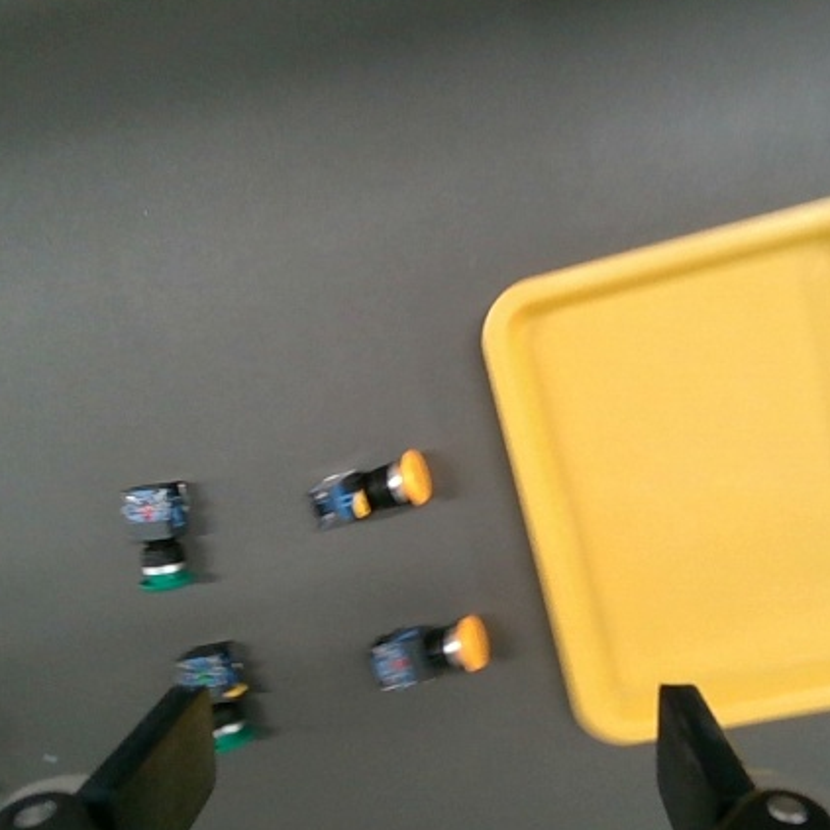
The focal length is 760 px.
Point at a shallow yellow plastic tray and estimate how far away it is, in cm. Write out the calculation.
Location: (711, 393)
Edge pixels: (680, 240), (776, 717)
Size in pixels = √((776 - 680)² + (717 - 240)²) = 487 px
Real size ≈ 33.3 cm
Distance from the camera = focal length · real size / size in pixels = 760 · 33.3 / 487 = 52.0 cm
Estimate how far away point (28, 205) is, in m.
0.555
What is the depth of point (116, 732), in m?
0.624
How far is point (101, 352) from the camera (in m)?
0.568
